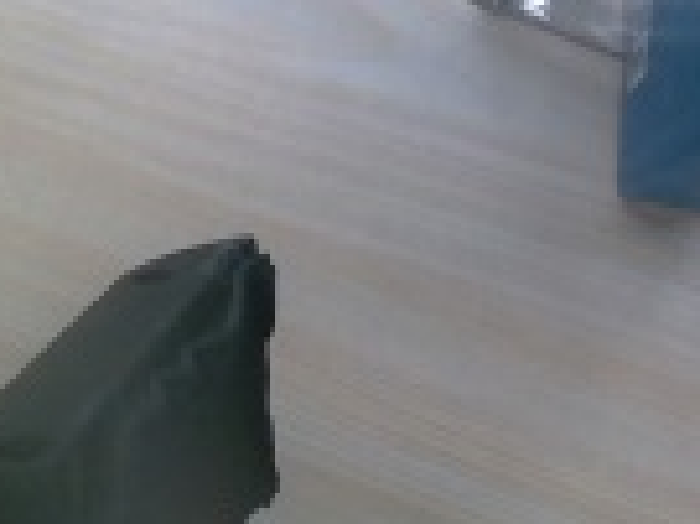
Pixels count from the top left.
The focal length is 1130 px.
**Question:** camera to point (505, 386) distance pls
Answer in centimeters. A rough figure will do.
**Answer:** 28 centimeters

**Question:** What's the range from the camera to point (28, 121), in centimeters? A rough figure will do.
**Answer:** 30 centimeters

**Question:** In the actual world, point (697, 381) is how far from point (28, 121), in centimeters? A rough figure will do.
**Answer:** 18 centimeters

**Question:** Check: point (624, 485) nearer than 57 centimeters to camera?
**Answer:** Yep

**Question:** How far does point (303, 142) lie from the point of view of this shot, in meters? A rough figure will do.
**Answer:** 0.29 meters

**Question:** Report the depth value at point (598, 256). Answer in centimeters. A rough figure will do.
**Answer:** 28 centimeters

